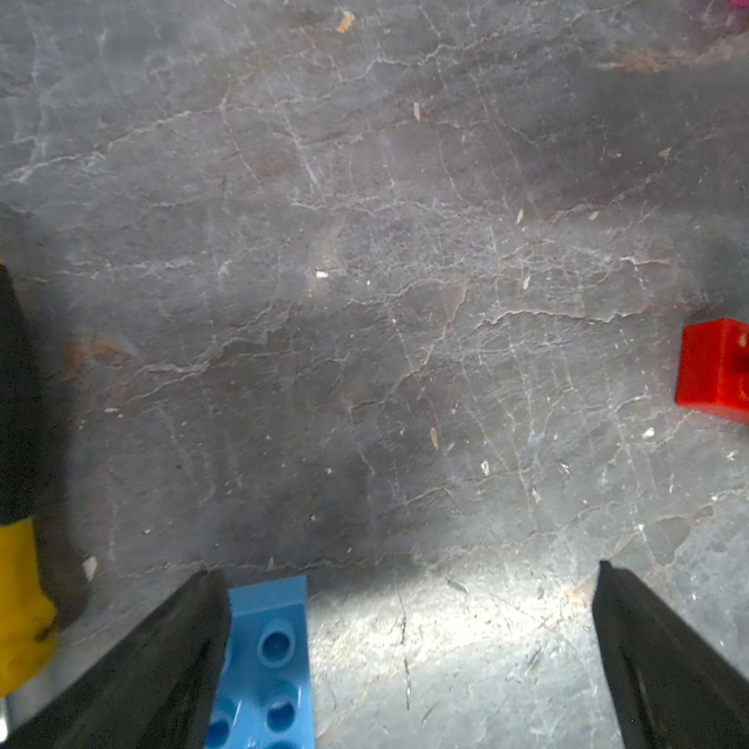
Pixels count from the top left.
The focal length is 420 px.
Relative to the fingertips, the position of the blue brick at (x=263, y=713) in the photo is lower.
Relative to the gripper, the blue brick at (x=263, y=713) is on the left.
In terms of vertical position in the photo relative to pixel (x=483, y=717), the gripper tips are further up.
